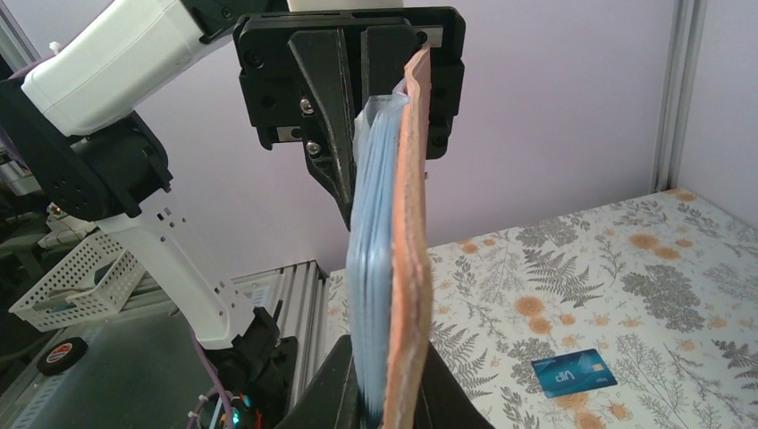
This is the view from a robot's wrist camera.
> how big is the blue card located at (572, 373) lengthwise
3.4 inches
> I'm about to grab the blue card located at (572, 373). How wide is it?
1.9 inches
